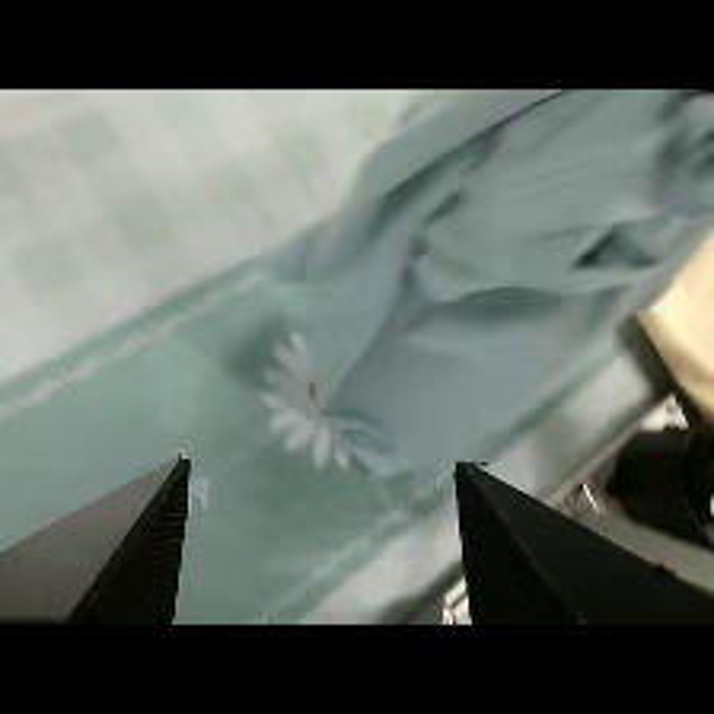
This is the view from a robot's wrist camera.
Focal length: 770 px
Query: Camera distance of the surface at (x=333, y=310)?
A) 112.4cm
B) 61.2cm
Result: B
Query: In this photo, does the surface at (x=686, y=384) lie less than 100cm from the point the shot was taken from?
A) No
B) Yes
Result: B
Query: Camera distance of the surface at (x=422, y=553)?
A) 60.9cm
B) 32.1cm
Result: A
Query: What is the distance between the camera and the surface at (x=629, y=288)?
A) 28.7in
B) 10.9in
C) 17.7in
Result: A
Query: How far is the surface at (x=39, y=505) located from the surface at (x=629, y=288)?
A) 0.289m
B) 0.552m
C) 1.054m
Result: B
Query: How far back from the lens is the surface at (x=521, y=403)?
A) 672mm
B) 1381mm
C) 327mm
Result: A
